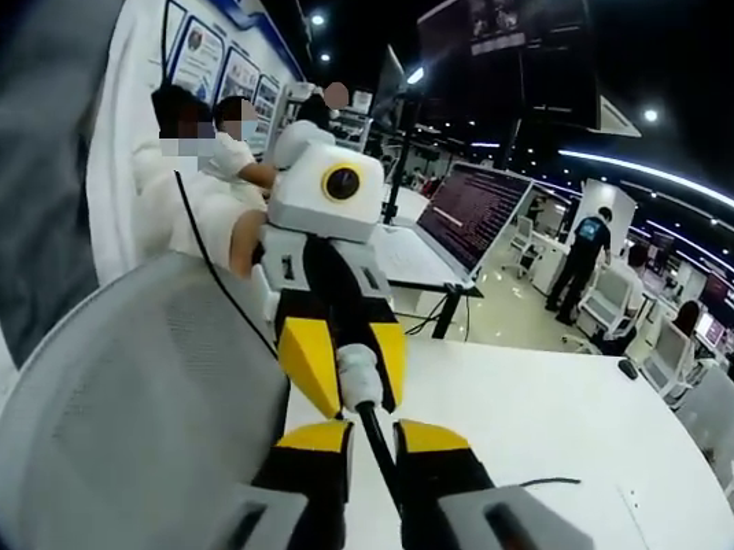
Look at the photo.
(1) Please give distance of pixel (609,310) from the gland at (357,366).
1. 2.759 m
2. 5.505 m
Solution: 1. 2.759 m
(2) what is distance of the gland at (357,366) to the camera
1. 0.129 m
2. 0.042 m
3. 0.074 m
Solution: 1. 0.129 m
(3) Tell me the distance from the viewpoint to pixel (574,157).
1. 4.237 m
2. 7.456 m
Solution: 1. 4.237 m
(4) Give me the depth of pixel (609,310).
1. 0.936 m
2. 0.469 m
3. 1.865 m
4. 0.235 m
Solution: 3. 1.865 m
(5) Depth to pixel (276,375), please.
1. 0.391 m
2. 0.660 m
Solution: 1. 0.391 m
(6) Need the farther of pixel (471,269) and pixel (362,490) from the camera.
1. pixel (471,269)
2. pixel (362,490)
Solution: 1. pixel (471,269)
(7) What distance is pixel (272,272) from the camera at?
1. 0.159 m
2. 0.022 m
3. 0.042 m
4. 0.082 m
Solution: 1. 0.159 m
